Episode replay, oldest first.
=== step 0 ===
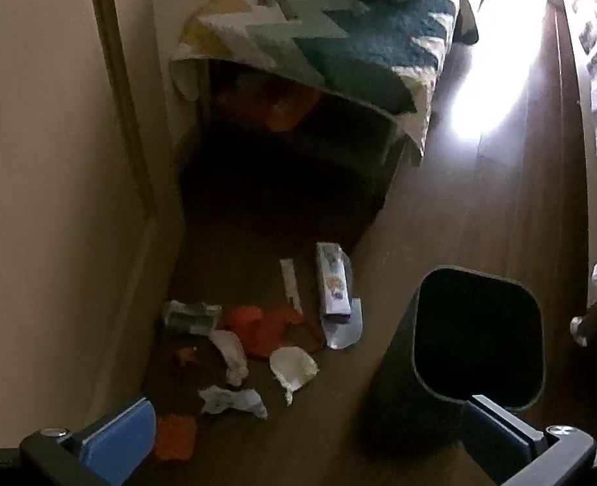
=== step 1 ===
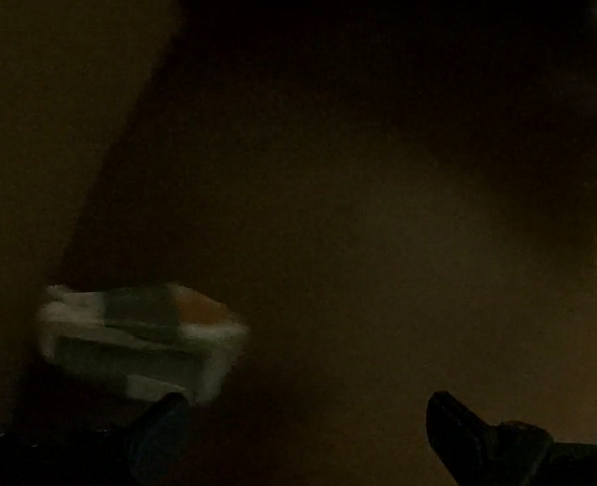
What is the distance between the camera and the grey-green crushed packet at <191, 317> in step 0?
100.2 centimetres

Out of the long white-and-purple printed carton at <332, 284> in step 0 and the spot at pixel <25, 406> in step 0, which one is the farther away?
The long white-and-purple printed carton at <332, 284> in step 0

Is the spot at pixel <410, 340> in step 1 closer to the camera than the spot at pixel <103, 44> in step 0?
Yes

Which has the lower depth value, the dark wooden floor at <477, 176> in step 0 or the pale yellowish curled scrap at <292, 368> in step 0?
The pale yellowish curled scrap

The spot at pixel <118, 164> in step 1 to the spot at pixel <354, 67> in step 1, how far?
17.7 centimetres

